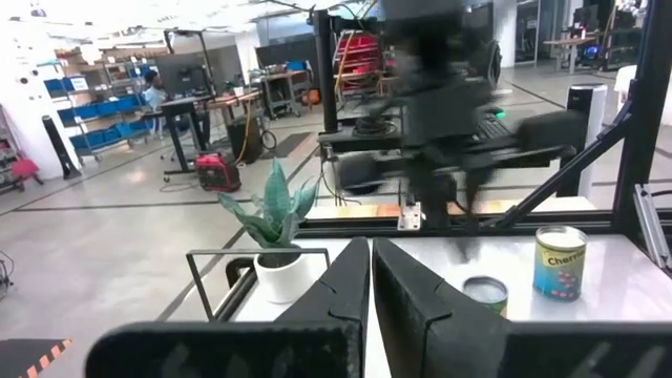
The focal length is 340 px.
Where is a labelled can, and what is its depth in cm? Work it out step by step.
Position in the image: (561, 239)
Edge pixels: (557, 299), (561, 226)
Size in the image = sqrt((561 - 557)^2 + (299 - 226)^2) = 73 px
Real size ≈ 11.5 cm
Depth = focal length * real size / size in the image = 340 * 11.5 / 73 = 53.6 cm
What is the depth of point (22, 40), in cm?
463.1
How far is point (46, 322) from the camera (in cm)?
212.2
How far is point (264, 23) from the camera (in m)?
5.341
